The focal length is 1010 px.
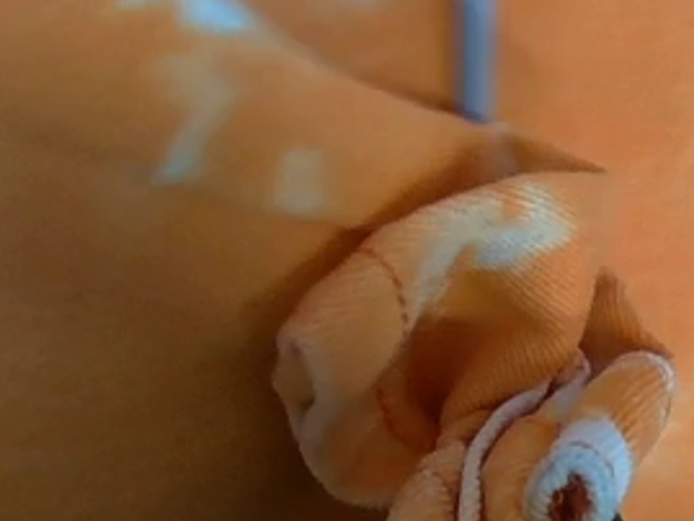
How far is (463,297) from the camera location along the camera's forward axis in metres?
0.144

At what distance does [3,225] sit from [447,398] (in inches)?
2.61

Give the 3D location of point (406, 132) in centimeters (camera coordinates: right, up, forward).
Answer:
(0.9, 1.8, 15.3)

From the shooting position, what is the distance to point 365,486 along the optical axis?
153 millimetres

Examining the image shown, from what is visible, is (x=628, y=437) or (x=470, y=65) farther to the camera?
(x=470, y=65)

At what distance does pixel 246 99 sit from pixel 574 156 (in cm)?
5.1

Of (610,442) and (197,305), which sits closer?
(610,442)

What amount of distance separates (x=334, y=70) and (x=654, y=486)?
10.5 centimetres

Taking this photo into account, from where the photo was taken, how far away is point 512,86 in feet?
0.517

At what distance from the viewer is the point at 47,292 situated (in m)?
0.157

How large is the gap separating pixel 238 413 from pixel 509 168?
0.059 meters

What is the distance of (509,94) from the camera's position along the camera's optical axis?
158 millimetres

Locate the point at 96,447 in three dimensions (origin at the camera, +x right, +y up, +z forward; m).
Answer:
(-0.039, -0.030, 0.167)

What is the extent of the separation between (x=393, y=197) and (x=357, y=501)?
0.046 metres

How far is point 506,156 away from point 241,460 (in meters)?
0.067

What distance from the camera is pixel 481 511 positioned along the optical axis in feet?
0.378

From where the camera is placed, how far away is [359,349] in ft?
0.473

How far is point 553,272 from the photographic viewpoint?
14.2cm

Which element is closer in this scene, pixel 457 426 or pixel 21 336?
pixel 457 426

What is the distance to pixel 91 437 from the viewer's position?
0.547 ft

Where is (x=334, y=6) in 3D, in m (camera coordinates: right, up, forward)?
(-0.001, 0.035, 0.151)
